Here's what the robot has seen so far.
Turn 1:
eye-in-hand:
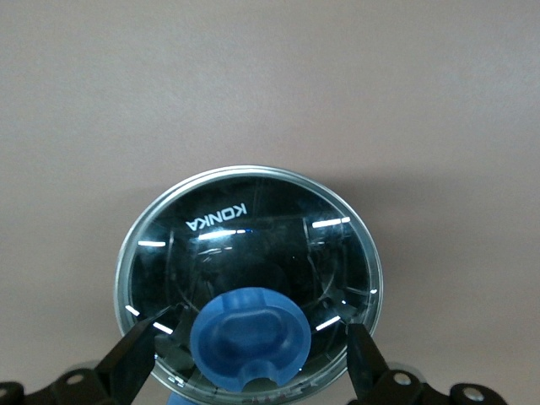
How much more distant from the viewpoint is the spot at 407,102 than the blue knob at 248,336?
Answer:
11.5 cm.
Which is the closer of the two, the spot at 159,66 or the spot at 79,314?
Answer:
The spot at 159,66.
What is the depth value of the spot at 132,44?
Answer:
25.9 cm.
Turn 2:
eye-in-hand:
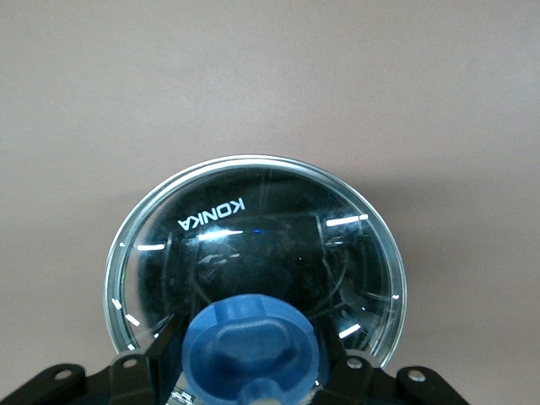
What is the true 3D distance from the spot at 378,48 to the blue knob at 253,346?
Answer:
25.2 cm.
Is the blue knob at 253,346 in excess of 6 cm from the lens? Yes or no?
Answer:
Yes.
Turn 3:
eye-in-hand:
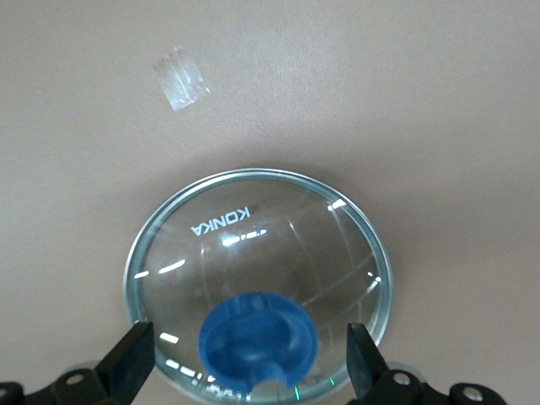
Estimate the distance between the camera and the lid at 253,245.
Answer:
21.2 cm.
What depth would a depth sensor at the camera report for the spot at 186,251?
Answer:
21.2 cm.
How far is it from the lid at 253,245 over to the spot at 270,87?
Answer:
9.8 cm.
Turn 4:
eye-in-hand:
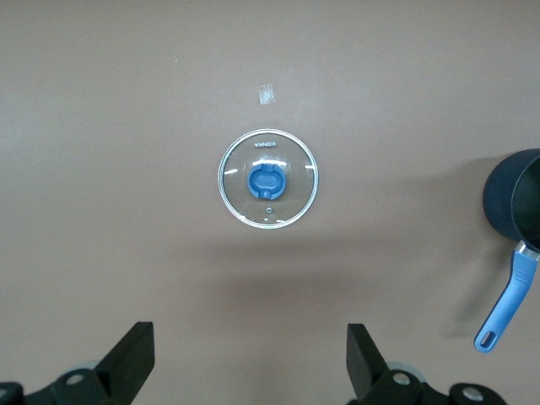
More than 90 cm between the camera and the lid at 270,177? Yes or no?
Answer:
No.
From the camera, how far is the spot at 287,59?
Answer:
53.7 cm.
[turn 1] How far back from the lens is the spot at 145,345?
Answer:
14.0 cm.
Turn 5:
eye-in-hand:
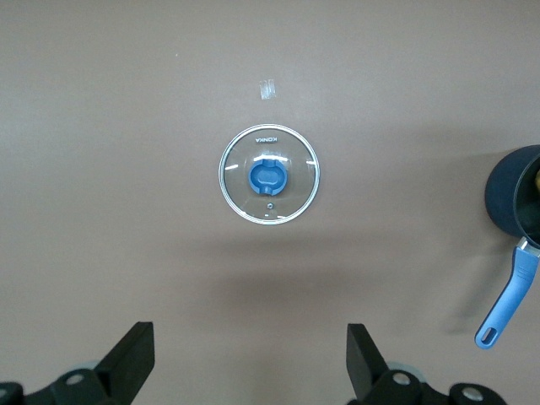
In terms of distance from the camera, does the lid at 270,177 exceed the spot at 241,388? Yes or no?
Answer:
No.
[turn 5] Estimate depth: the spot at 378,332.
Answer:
59.7 cm.
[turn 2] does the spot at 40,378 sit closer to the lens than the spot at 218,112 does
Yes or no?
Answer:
Yes.
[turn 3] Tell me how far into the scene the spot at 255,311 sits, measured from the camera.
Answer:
18.1 cm.
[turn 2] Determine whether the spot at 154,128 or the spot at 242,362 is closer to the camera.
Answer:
The spot at 242,362.
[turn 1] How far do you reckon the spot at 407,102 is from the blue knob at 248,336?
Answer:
23.4 cm.
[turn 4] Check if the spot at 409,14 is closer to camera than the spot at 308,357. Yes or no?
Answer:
Yes.
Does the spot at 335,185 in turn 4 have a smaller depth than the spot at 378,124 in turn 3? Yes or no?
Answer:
No.
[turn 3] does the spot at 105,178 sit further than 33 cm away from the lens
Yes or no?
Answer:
No.
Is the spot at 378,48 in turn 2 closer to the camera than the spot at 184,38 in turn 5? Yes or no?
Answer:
Yes.
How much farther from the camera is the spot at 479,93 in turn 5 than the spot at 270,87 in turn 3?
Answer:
33.5 cm.
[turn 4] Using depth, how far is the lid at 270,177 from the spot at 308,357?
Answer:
34.5 cm.
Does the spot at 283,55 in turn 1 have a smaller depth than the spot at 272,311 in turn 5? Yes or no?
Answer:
Yes.
